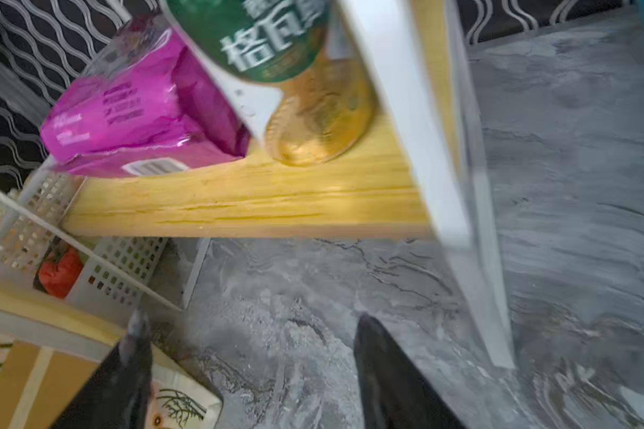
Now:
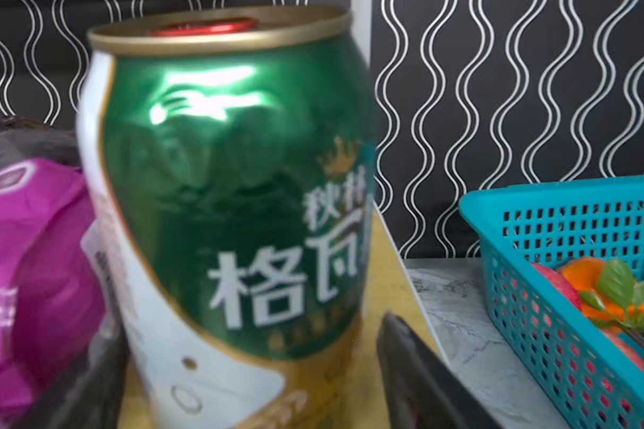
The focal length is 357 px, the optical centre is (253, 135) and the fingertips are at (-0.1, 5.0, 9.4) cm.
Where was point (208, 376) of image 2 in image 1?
[248, 97]
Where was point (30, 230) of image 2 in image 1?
[173, 59]
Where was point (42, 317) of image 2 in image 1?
[194, 96]
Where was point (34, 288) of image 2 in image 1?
[184, 83]
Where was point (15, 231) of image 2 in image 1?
[168, 61]
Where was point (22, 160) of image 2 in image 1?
[166, 29]
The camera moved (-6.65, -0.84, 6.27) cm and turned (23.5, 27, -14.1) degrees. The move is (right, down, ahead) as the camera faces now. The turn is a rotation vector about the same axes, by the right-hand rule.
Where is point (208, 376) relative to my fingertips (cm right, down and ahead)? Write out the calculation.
In image 1: (248, 97)
Lens distortion: small
Corrected for the turn = (248, 97) rotated by (-23.5, -27, 14.1) degrees = (51, 229)
Shift in x = 51 - 208 = -157 px
Pixels from centre = 51 - 253 = -202 px
Depth = (focal length · move right - pixels from centre · move ahead) / shift = (357 · (-6.65) - (-202) · 6.27) / (-157) = (-2374.05 - (-1266.54)) / (-157) = -1107.51 / (-157) = 7.1 cm
Right of the camera ≈ -0.9 cm
Down from the camera ≈ 4.5 cm
From the fingertips = (right, down, depth) - fingertips = (-0.9, 4.5, 7.1) - (-0.1, 5.0, 9.4) = (-0.8, -0.5, -2.3) cm
Between the fingers? maybe
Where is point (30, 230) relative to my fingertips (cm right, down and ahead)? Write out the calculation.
In image 1: (173, 59)
Lens distortion: small, but non-square pixels can throw off triangulation
Estimated depth ≈ 9.2 cm
Right of the camera ≈ -5.8 cm
Down from the camera ≈ 2.3 cm
From the fingertips = (right, down, depth) - fingertips = (-5.8, 2.3, 9.2) - (-0.1, 5.0, 9.4) = (-5.7, -2.7, -0.2) cm
Between the fingers? no
